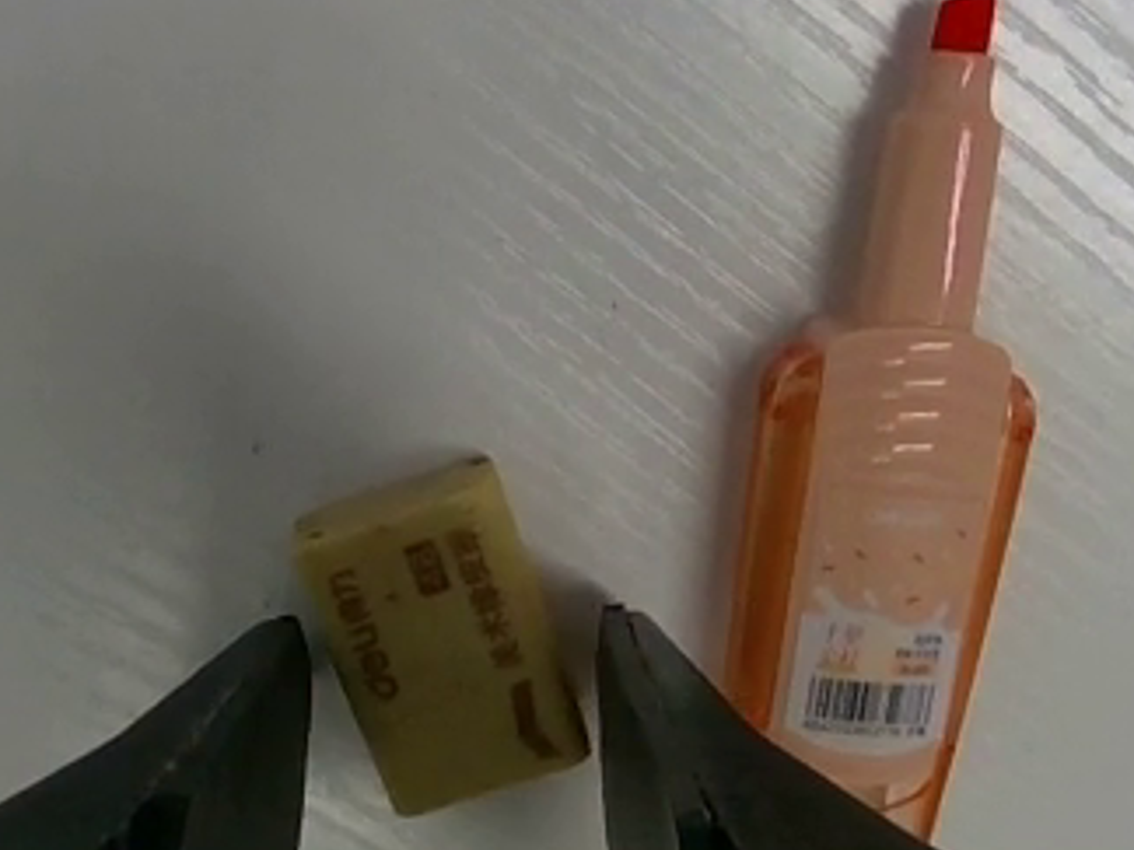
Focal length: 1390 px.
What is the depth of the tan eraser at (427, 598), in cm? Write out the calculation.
True size ≈ 3.4 cm
Edges: (390, 485), (491, 791)
Size in pixels = √((491 − 390)² + (791 − 485)²) = 322 px
Distance from the camera = focal length × true size ÷ size in pixels = 1390 × 3.4 ÷ 322 = 14.7 cm
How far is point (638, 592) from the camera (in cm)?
15.0
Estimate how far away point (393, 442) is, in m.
0.144
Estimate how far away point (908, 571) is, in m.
0.137
